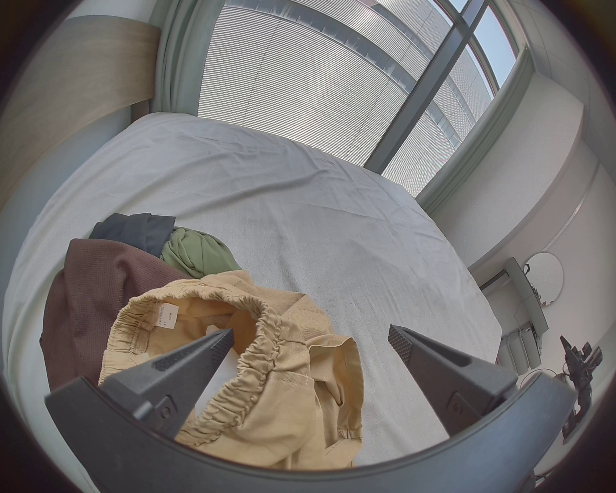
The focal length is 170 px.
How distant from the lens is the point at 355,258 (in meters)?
0.397

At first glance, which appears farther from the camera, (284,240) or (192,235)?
(284,240)

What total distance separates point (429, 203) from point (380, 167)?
2.658 ft

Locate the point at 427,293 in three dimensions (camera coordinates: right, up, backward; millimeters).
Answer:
(373, -145, -438)

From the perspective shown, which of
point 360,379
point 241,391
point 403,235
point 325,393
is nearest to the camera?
point 241,391

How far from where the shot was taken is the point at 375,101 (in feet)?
2.901

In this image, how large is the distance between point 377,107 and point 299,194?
3.599ft

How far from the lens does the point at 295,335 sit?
0.377 ft

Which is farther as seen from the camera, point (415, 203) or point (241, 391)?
point (415, 203)

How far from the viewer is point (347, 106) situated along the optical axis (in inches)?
34.99

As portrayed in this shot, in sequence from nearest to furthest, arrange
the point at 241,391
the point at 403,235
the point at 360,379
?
the point at 241,391 < the point at 360,379 < the point at 403,235

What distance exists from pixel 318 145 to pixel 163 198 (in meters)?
1.082

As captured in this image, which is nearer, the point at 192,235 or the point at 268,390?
the point at 268,390

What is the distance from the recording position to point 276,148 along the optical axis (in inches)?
26.39

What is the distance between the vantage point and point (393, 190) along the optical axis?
1.078 meters

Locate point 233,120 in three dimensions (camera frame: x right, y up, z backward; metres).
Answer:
(-0.430, 0.736, -0.779)

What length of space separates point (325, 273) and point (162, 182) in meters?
0.412

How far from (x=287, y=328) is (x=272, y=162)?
22.52 inches

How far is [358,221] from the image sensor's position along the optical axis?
1.709 ft

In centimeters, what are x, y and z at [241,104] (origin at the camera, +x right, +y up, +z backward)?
(-37.4, 80.9, -72.9)

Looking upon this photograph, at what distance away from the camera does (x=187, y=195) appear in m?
0.295

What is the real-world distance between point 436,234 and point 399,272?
0.763 meters

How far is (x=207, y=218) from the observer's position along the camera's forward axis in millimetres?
287
